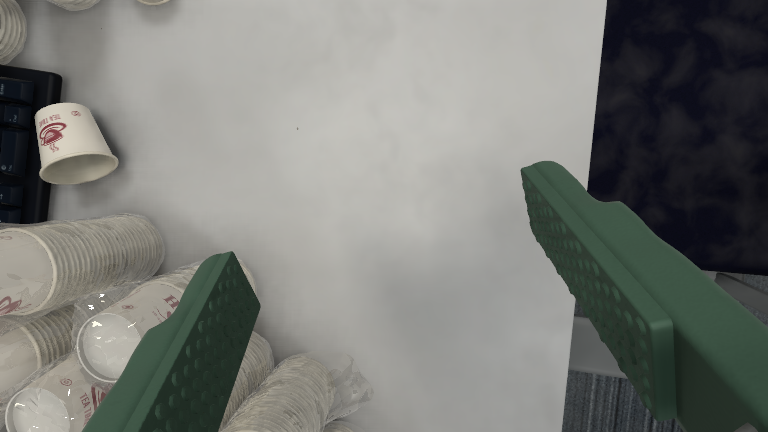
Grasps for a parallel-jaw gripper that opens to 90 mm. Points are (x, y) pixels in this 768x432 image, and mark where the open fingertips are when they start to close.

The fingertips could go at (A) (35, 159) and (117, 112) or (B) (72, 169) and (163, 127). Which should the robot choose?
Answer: A

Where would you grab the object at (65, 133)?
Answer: [[30, 169], [115, 118]]

